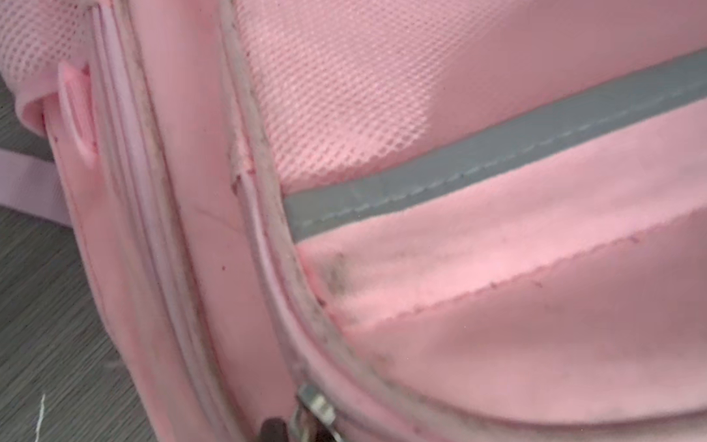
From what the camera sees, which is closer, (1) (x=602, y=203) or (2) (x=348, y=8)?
(1) (x=602, y=203)

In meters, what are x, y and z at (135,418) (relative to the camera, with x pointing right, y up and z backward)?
(-0.103, -0.086, -0.197)

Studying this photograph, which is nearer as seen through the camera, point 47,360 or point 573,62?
point 573,62

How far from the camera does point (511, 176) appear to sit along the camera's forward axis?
9.3cm

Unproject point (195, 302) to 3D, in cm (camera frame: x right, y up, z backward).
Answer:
(-3.9, -1.8, -10.3)

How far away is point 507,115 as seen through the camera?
0.331ft

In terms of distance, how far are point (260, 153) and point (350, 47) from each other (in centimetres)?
3.7

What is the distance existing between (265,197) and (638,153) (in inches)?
2.96

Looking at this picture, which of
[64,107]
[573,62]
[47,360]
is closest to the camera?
[573,62]

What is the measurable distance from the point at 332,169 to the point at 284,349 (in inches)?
1.40

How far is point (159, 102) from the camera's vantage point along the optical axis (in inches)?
4.36

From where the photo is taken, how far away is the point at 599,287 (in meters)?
0.090

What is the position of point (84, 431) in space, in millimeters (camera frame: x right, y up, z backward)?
(-124, -90, -190)

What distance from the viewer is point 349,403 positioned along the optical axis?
0.085m

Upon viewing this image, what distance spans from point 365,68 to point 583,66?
0.167 ft

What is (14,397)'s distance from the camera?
0.598 ft

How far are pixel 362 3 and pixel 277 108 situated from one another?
0.134ft

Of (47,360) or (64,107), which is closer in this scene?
(64,107)

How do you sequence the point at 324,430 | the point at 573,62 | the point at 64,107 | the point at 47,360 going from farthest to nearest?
the point at 47,360
the point at 64,107
the point at 573,62
the point at 324,430

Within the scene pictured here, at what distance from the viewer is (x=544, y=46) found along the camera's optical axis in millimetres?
114

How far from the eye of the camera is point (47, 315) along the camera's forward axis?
191 mm

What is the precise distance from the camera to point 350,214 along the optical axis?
0.287 ft

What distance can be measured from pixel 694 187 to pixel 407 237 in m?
0.059
